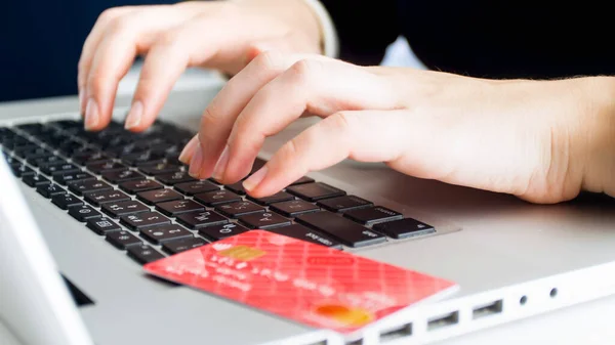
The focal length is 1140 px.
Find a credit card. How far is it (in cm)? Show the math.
Pixel: (300, 279)
Endpoints: (147, 264), (454, 286)
Span in pixels = sqrt((454 - 147)^2 + (286 - 264)^2) = 308 px
True span ≈ 9.5 cm
Distance = focal length * true span / span in pixels = 1140 * 9.5 / 308 = 35.2 cm
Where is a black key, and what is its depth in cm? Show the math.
Pixel: (341, 228)
Endpoints: (298, 216), (384, 241)
Span in pixels = sqrt((384 - 298)^2 + (241 - 216)^2) = 90 px
True span ≈ 3.1 cm
Distance = focal length * true span / span in pixels = 1140 * 3.1 / 90 = 39.3 cm
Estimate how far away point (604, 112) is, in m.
0.434
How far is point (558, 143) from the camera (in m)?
0.431
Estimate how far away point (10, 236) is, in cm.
29.9
